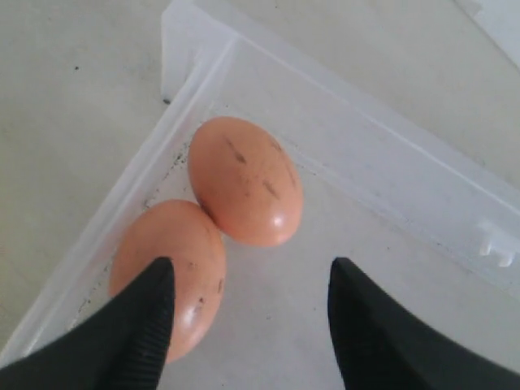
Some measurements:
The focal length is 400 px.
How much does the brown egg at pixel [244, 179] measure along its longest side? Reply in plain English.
Judging from the image, the brown egg at pixel [244, 179] is about 5.6cm long.
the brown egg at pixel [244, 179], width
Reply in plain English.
The estimated width of the brown egg at pixel [244, 179] is 3.9cm.
